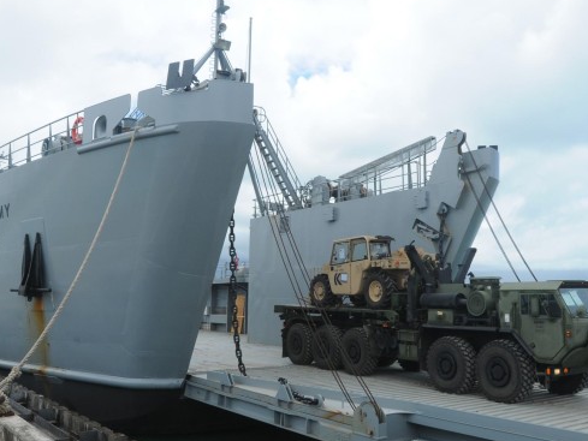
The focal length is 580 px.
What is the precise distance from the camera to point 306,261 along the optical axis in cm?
1498

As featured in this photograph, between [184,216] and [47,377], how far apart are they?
3559 mm

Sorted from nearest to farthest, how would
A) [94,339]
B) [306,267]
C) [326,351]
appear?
[94,339]
[326,351]
[306,267]

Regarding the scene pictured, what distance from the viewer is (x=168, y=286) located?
8.02 metres

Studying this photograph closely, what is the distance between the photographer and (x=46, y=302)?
9.17 meters

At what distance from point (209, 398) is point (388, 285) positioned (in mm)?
3525

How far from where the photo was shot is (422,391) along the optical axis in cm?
807

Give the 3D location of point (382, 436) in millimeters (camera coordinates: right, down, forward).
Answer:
(903, 2196, 5906)

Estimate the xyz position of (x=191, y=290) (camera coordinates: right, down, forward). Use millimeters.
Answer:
(-1418, 971, 8223)

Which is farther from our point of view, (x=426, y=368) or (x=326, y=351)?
(x=326, y=351)

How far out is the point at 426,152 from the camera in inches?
525

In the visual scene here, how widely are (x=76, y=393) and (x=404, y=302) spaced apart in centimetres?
531

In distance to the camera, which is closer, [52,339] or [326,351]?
[52,339]

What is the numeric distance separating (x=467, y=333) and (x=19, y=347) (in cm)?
723

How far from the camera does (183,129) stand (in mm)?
7837

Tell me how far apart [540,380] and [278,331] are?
8732 millimetres

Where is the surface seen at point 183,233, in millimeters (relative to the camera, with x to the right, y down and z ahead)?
(-1489, 179, 7977)

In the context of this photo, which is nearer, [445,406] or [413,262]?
[445,406]

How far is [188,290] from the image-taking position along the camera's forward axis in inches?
322

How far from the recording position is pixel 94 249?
8.45 m

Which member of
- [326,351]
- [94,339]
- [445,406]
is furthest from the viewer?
[326,351]

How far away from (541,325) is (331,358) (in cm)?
422

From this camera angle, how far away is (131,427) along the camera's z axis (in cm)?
870
